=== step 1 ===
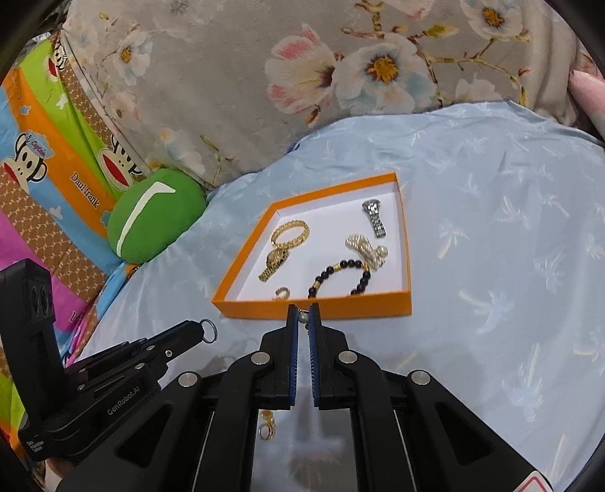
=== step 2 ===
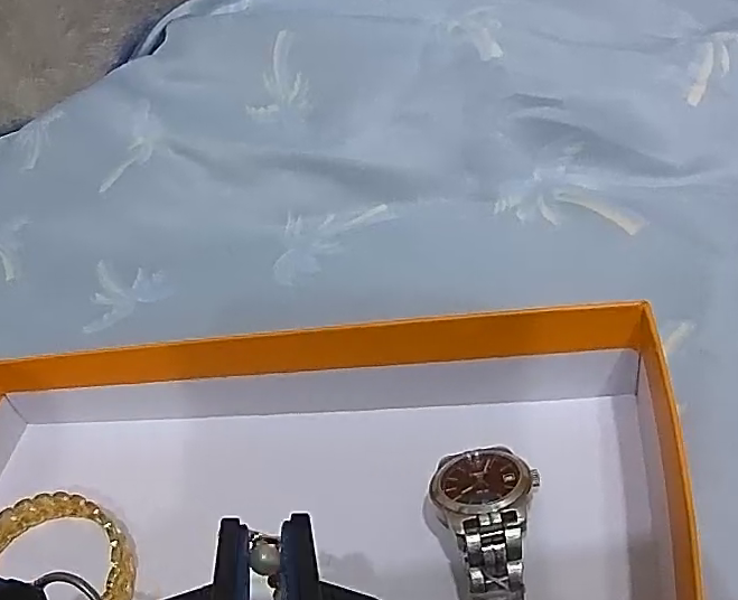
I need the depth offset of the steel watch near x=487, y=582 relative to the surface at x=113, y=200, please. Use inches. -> -6.7 inches.
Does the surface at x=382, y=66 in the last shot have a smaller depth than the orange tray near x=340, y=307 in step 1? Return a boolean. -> False
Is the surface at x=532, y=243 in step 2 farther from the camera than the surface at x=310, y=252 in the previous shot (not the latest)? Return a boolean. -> False
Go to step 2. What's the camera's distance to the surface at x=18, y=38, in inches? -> 14.9 inches.
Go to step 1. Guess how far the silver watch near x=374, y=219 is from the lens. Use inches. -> 10.8 inches.
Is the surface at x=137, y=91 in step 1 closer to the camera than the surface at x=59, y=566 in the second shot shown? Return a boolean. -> False
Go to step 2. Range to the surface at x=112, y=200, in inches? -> 12.2 inches.
